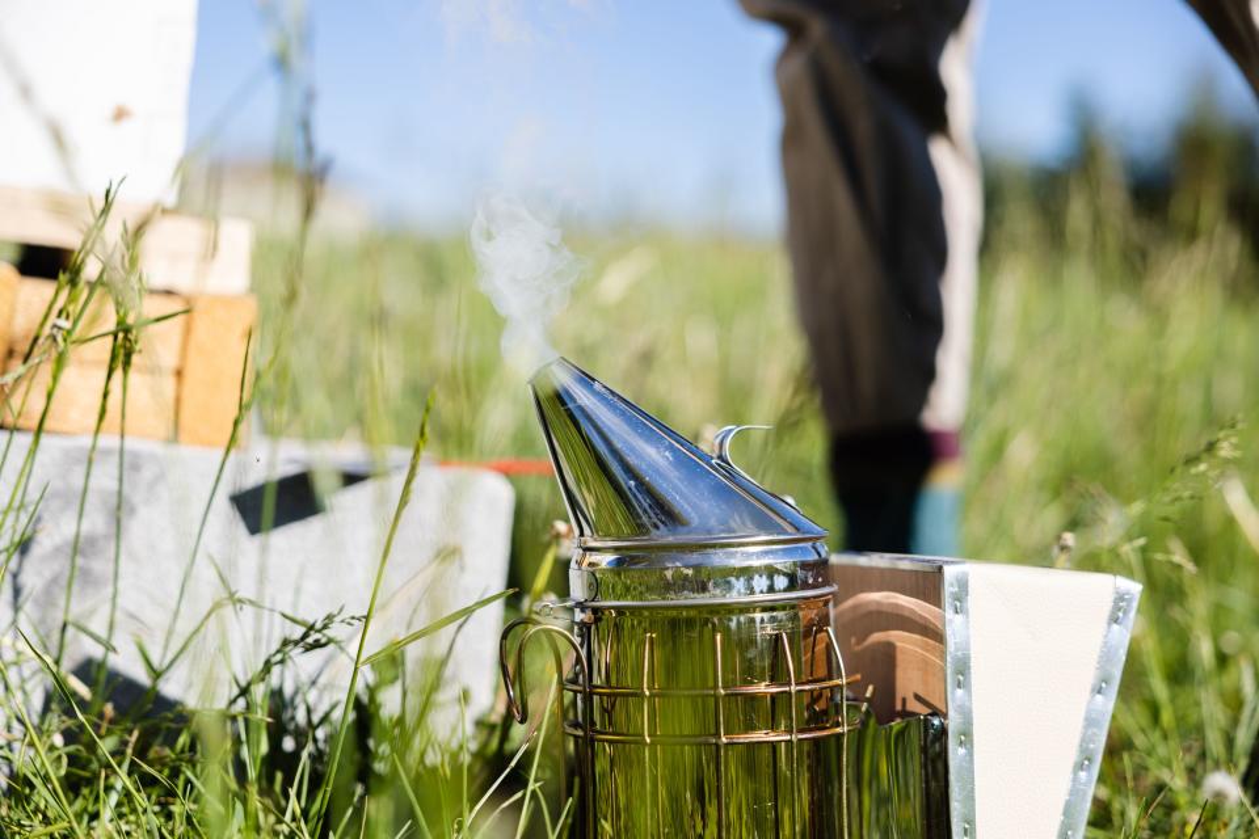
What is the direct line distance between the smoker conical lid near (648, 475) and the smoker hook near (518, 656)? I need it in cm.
Just about 8.9 cm.

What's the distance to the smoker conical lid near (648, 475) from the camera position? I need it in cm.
About 70.2 cm from the camera.

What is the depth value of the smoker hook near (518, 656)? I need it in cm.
71.2 cm from the camera.

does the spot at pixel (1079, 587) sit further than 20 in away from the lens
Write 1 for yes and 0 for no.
1

